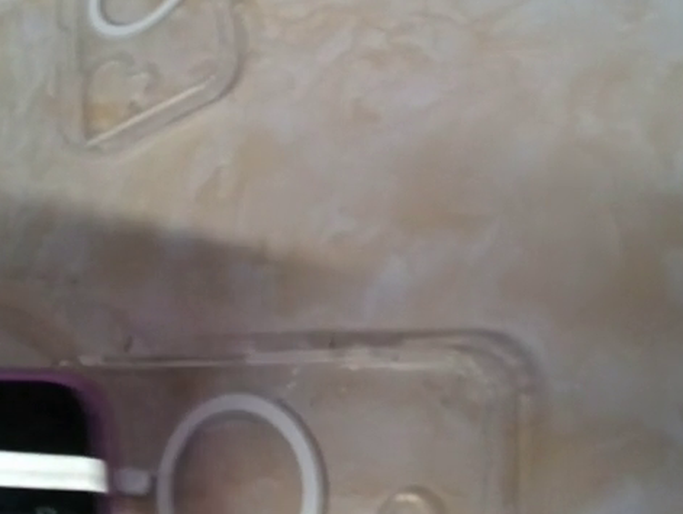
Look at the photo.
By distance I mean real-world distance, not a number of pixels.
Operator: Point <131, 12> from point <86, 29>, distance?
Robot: about 1.0 inches
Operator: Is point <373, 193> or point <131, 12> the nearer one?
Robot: point <373, 193>
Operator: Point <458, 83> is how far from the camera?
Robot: about 8.2 inches
